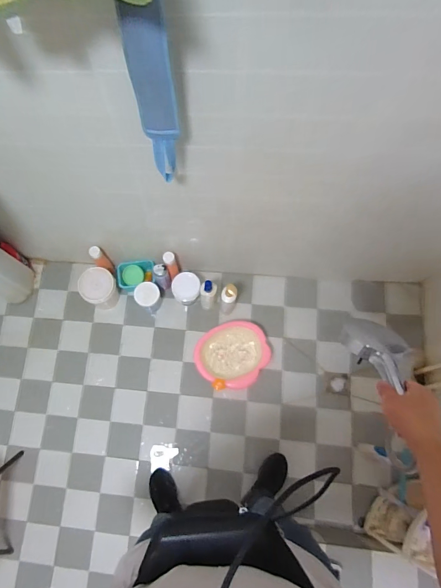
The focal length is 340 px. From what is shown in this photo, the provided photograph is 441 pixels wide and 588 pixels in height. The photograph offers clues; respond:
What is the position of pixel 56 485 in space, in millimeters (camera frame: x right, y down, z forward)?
(-731, 857, 1321)

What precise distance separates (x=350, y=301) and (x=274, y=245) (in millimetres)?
470

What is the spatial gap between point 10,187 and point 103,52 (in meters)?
0.709

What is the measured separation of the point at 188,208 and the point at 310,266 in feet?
2.088

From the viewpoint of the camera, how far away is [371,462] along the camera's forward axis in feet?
4.667

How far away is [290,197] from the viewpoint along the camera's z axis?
4.975 feet

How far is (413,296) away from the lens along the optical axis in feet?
5.565

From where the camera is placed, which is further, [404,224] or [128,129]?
[404,224]

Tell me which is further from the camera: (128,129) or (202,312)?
(202,312)

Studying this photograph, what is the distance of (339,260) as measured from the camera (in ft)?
5.361

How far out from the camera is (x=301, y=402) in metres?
1.538

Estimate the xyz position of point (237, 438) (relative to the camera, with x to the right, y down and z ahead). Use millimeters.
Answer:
(72, 665, 1465)

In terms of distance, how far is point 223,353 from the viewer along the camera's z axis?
5.172 feet

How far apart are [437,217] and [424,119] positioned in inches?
13.23

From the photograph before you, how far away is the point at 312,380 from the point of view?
5.172 ft

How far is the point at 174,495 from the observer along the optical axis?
50.37 inches

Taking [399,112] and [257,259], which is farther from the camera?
[257,259]

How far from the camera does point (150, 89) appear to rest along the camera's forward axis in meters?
0.726

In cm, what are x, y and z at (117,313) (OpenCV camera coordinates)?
(-52.1, 10.6, 162.3)

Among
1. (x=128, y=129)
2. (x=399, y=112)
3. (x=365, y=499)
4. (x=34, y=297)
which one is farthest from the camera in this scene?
(x=34, y=297)

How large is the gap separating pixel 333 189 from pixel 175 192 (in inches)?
24.93

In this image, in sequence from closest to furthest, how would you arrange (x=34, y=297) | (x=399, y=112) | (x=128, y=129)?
1. (x=128, y=129)
2. (x=399, y=112)
3. (x=34, y=297)

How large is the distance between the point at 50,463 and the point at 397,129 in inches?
73.25
